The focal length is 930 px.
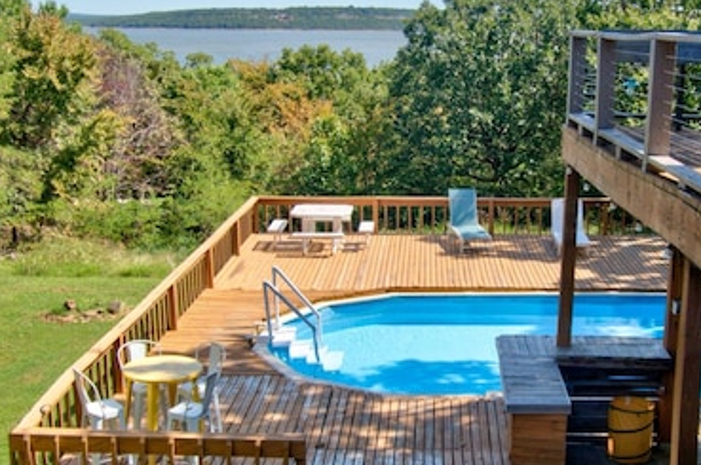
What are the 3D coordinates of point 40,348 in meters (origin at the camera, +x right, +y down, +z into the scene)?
(-3.57, 1.35, 11.07)

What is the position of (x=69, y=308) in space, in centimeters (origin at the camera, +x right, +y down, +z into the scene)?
(-371, 101, 1264)

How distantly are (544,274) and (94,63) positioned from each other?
36.7ft

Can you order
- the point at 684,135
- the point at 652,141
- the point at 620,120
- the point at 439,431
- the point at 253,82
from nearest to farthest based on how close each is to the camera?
the point at 652,141
the point at 684,135
the point at 439,431
the point at 620,120
the point at 253,82

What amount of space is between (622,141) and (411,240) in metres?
9.84

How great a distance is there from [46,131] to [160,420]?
41.7 feet

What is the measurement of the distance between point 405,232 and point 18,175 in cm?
762

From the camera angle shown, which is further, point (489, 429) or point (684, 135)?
point (489, 429)

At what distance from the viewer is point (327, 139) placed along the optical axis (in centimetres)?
2029

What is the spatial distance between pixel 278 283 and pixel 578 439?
6.18 m

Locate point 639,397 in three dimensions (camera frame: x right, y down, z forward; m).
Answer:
(2.26, 1.30, 7.11)

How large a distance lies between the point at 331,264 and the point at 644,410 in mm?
7489

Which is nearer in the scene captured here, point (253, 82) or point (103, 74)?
point (103, 74)

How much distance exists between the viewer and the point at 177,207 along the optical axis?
1951cm

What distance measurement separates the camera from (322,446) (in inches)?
296

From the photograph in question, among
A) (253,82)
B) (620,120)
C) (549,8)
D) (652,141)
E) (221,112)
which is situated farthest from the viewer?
(253,82)

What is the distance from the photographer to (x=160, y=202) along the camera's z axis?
1982 centimetres

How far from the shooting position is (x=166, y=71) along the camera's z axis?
108 feet

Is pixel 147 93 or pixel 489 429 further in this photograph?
pixel 147 93

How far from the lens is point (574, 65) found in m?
7.44

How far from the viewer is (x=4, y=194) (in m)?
17.7

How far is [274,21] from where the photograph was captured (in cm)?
7557

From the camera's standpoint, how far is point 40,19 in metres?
19.1
